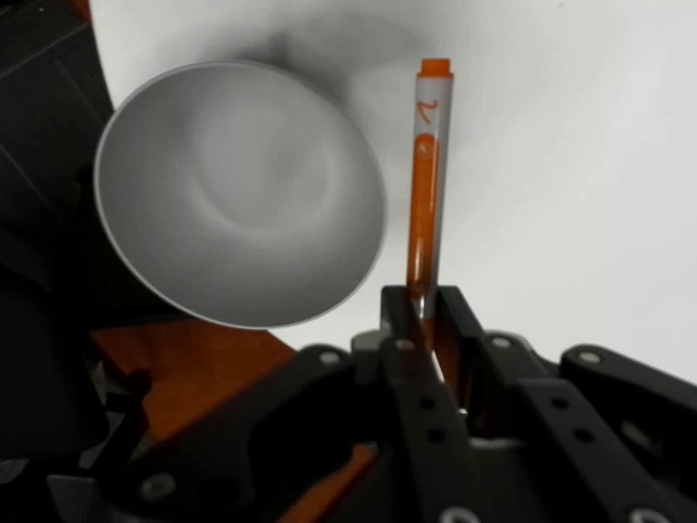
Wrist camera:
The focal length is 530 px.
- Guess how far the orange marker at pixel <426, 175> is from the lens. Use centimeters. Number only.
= 15.6
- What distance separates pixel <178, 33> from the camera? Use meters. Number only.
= 0.322
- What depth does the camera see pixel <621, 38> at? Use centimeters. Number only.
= 31.4
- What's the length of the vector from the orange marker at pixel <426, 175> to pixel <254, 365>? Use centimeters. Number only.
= 139.9
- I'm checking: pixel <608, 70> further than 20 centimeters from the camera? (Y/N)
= Y
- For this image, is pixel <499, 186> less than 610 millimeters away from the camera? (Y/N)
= Y
